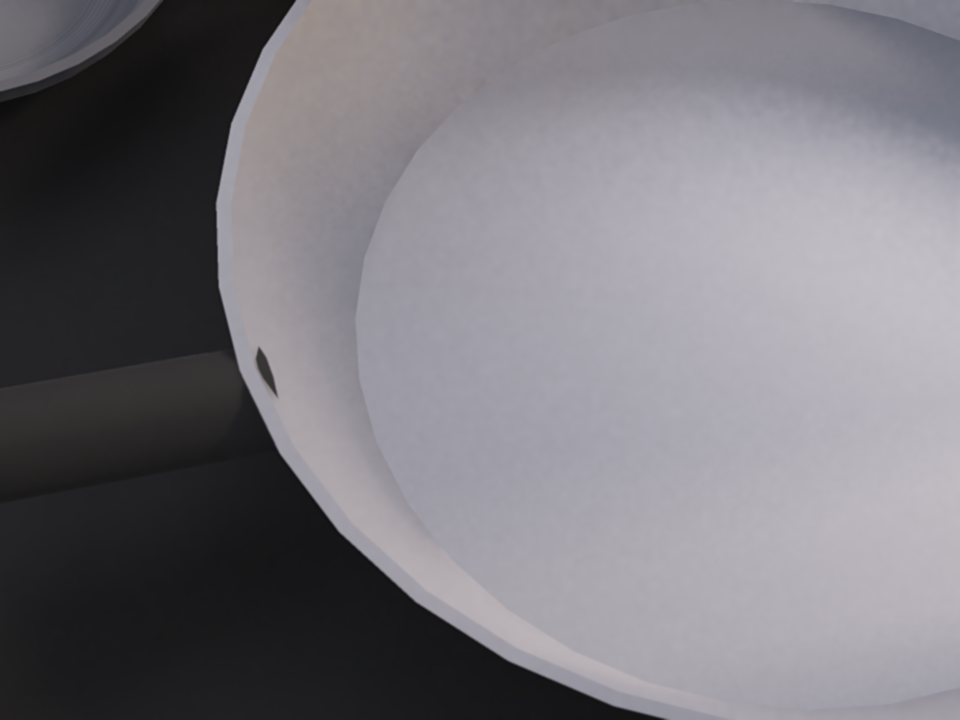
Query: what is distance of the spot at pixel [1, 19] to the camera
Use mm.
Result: Approximately 619 mm.
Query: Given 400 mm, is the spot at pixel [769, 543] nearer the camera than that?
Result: Nope.
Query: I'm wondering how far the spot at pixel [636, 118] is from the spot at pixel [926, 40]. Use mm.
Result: Approximately 73 mm.
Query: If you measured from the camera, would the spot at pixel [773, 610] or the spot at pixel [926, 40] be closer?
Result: The spot at pixel [773, 610].
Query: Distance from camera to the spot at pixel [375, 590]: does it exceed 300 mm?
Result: Yep.
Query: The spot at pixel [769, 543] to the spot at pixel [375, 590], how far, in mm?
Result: Approximately 82 mm.
